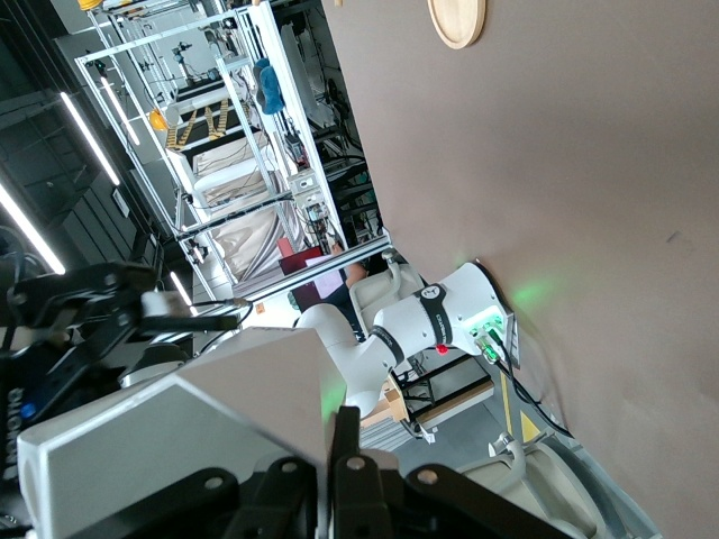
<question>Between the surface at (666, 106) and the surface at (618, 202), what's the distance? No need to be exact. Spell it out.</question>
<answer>twelve centimetres</answer>
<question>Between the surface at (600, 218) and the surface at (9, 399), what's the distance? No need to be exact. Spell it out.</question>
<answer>fifty-nine centimetres</answer>
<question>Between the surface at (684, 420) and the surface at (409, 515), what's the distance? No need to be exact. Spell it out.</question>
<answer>fifty-eight centimetres</answer>
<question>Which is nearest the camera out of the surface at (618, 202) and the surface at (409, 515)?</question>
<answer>the surface at (409, 515)</answer>
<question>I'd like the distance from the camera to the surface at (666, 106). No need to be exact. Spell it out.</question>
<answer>thirty-nine centimetres</answer>
